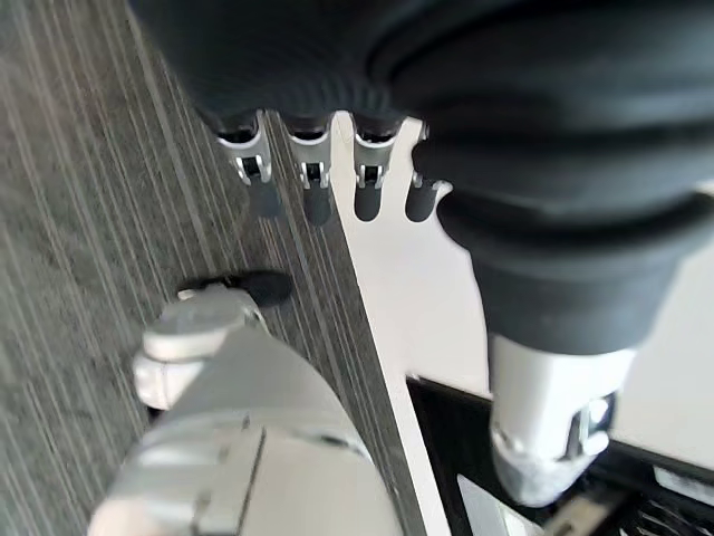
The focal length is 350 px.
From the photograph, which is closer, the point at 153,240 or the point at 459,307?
the point at 459,307

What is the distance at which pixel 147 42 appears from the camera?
596mm

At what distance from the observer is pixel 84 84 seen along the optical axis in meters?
0.56

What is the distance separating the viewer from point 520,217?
0.05 m

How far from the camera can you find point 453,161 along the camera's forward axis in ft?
0.17

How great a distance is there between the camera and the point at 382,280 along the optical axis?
2.133 ft

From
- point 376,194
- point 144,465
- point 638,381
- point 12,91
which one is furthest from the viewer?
point 12,91

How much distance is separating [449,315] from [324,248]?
322 millimetres

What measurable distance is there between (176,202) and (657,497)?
73.6 centimetres

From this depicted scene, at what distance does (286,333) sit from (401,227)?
1.015 ft

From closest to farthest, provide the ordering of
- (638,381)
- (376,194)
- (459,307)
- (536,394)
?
1. (536,394)
2. (376,194)
3. (638,381)
4. (459,307)

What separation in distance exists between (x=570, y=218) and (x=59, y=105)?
2.521 feet

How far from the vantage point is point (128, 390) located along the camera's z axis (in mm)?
567

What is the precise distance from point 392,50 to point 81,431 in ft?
2.32

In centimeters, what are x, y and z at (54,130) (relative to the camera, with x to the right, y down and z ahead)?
(-48.8, -24.7, 54.5)

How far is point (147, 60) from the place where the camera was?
1.955ft

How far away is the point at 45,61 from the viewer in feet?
1.77

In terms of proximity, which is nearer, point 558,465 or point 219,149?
point 558,465

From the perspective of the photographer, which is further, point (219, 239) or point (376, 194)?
point (219, 239)

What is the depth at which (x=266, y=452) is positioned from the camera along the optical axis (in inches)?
5.09

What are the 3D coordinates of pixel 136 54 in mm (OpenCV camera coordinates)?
(-387, -395, 590)

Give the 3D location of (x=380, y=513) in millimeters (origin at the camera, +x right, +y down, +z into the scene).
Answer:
(6, 81, 126)

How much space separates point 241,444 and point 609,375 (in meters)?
0.13
